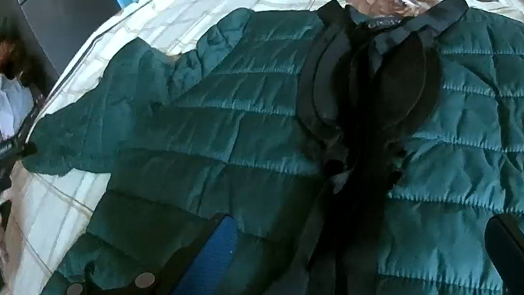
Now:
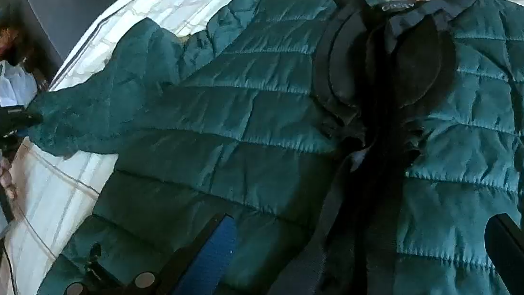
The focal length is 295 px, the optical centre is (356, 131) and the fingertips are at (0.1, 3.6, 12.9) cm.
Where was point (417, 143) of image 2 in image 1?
[400, 163]
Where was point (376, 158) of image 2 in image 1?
[358, 180]
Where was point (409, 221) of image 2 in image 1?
[391, 243]
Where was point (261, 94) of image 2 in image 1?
[247, 116]
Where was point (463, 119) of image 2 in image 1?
[447, 137]
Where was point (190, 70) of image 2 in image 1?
[179, 90]
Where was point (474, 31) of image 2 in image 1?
[460, 47]
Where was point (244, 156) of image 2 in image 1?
[231, 179]
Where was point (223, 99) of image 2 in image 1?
[211, 120]
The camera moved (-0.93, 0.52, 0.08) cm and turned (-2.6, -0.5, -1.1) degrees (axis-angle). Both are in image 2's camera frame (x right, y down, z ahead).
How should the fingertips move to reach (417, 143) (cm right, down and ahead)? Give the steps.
Same point in image 1: (400, 163)
Lens distortion: small
Without the rotation = (400, 163) rotated by (2.6, 0.5, 1.1) degrees = (402, 150)
Shift in x = 402 − 417 = -15 px
Pixels from centre = 402 − 356 = 46 px
Depth = (focal length × move right − pixels from centre × move ahead) ÷ shift = (295 × (-0.93) − 46 × 0.08) ÷ (-15) = (-274.35 − 3.68) ÷ (-15) = -278.03 ÷ (-15) = 18.5 cm
Right of the camera = (x − centre x) × depth ÷ focal length = (417 − 356) × 18.5 ÷ 295 = 3.8 cm
Down from the camera = (y − centre y) × depth ÷ focal length = (143 − 131) × 18.5 ÷ 295 = 0.8 cm
From the fingertips = (right, down, depth) − fingertips = (3.8, 0.8, 18.5) − (0.1, 3.6, 12.9) = (3.7, -2.8, 5.6) cm
Would the fingertips close on that exact spot? no
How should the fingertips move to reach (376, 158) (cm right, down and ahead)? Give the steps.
Same point in image 1: (358, 180)
Lens distortion: small
Without the rotation = (358, 180) rotated by (2.6, 0.5, 1.1) degrees = (360, 166)
Shift in x = 360 − 376 = -16 px
Pixels from centre = 360 − 356 = 4 px
Depth = (focal length × move right − pixels from centre × move ahead) ÷ shift = (295 × (-0.93) − 4 × 0.08) ÷ (-16) = (-274.35 − 0.32) ÷ (-16) = -274.67 ÷ (-16) = 17.2 cm
Right of the camera = (x − centre x) × depth ÷ focal length = (376 − 356) × 17.2 ÷ 295 = 1.2 cm
Down from the camera = (y − centre y) × depth ÷ focal length = (158 − 131) × 17.2 ÷ 295 = 1.6 cm
From the fingertips = (right, down, depth) − fingertips = (1.2, 1.6, 17.2) − (0.1, 3.6, 12.9) = (1.1, -2.0, 4.3) cm
Would the fingertips close on that exact spot? no
